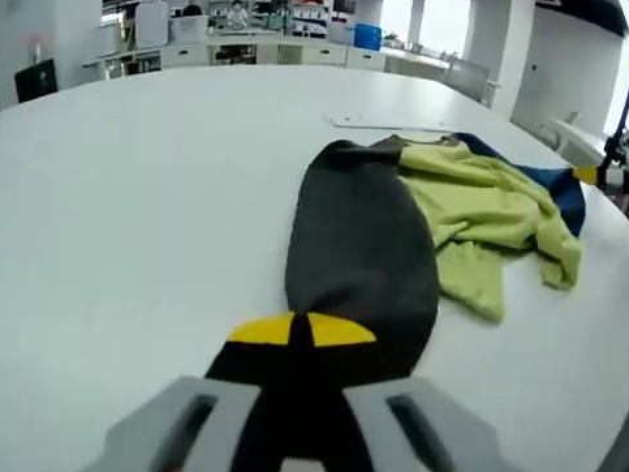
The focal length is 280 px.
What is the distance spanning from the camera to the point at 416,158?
0.312 m

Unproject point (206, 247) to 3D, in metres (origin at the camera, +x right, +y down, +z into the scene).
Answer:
(-0.087, 0.010, 0.210)

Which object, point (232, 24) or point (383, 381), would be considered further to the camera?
point (232, 24)

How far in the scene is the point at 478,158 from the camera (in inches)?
14.87

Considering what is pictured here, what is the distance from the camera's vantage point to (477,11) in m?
2.629

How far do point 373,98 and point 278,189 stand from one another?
455 mm

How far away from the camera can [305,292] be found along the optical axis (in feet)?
0.547

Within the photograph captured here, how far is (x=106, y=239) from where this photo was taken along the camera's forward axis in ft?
0.644

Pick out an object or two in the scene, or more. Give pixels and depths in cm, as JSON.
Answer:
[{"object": "white table", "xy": [106, 193], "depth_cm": 24.2}]

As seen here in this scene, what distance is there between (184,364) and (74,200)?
24.8 centimetres

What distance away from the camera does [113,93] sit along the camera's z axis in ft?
1.766

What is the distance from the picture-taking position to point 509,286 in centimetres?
20.5

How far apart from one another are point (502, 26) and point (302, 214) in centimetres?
456.8

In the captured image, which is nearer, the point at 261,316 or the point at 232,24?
the point at 261,316

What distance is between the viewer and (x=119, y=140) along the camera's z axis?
33.7 centimetres

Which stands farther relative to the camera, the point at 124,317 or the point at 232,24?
the point at 232,24

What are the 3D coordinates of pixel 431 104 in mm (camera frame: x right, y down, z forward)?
(324, -341, 633)

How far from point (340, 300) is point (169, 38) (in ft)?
7.938
